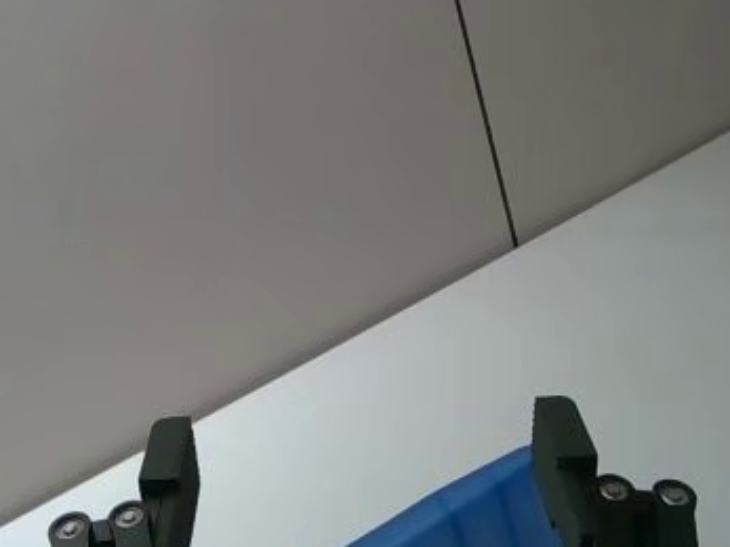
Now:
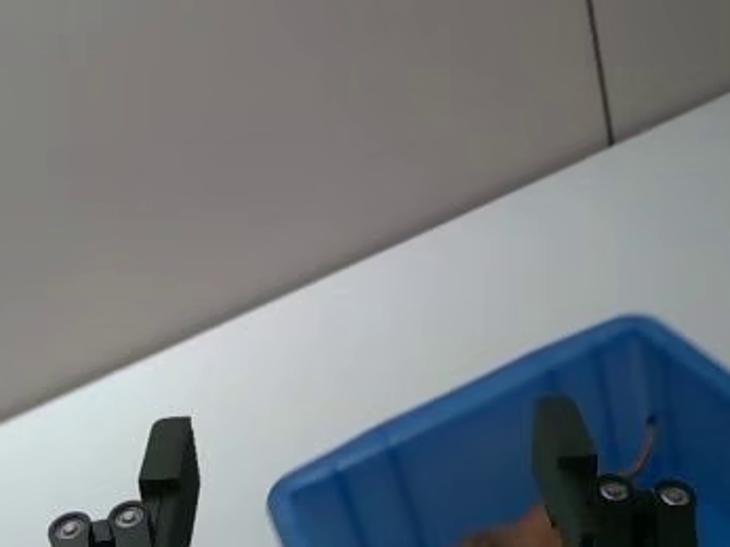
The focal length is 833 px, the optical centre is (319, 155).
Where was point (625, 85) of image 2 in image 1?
[522, 187]
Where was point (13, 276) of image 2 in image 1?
out of view
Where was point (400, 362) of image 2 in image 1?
[306, 498]
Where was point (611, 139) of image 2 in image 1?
[515, 242]
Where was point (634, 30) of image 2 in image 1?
[525, 134]
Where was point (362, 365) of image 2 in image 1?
[267, 503]
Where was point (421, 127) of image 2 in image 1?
[321, 242]
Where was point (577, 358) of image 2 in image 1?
[477, 497]
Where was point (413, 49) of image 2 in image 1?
[308, 164]
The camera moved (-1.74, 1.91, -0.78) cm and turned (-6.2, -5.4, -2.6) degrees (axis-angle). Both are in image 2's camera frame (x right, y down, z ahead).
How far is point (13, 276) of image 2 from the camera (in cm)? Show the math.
Match in image 1: out of view, so can't triangulate
Depth by eye ≈ 49.8 cm
